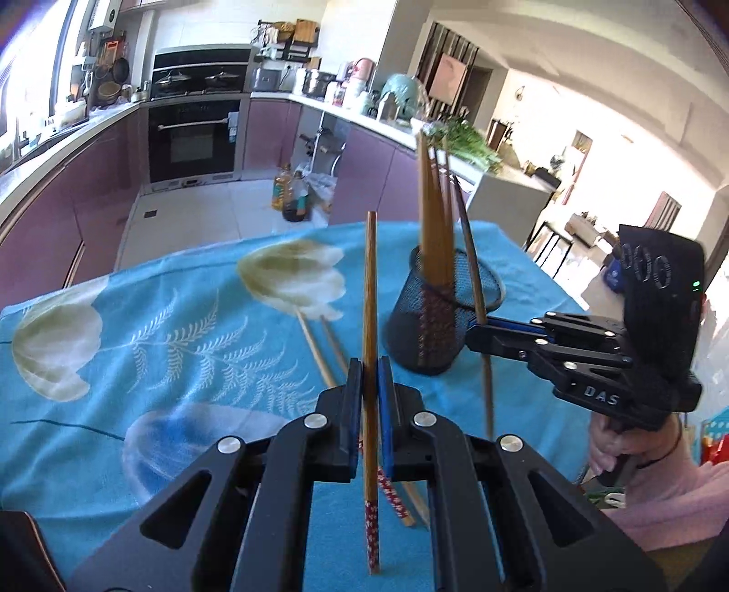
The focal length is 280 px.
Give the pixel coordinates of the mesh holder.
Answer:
(410,327)

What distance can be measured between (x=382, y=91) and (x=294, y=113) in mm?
775

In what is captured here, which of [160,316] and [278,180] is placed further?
[278,180]

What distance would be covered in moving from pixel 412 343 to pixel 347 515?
16.1cm

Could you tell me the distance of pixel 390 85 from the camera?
142.3cm

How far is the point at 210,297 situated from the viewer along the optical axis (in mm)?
251

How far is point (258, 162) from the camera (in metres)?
2.14

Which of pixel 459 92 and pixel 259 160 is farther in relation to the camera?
pixel 459 92

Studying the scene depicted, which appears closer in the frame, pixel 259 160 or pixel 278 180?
pixel 278 180

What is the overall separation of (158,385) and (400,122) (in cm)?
151.8

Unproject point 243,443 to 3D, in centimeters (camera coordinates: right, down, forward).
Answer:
(-3.6, 4.3, 6.7)

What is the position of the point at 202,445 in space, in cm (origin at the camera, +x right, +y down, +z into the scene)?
(-12.2, 11.1, 15.8)

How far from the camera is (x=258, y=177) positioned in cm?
223.5

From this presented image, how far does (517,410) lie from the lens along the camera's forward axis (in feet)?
0.82

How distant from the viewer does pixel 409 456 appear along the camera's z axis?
6.9cm

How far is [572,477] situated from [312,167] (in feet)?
6.44

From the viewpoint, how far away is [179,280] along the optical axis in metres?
0.25

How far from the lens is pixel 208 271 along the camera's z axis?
26.9 cm
